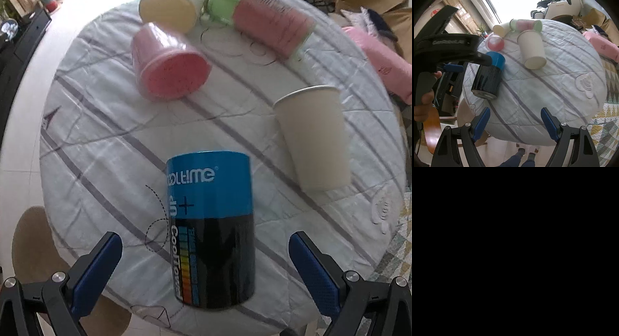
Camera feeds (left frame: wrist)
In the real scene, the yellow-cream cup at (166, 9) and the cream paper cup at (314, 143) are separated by 205 mm, point to point.
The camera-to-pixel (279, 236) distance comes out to 181 mm.
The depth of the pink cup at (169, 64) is 152 mm.
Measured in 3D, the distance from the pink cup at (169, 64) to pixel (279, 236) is 187 mm.
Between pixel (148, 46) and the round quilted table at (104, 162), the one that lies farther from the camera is the round quilted table at (104, 162).
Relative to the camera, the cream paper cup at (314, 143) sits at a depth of 152 mm.
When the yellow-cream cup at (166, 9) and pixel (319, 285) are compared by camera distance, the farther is the yellow-cream cup at (166, 9).
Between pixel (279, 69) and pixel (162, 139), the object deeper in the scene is pixel (279, 69).
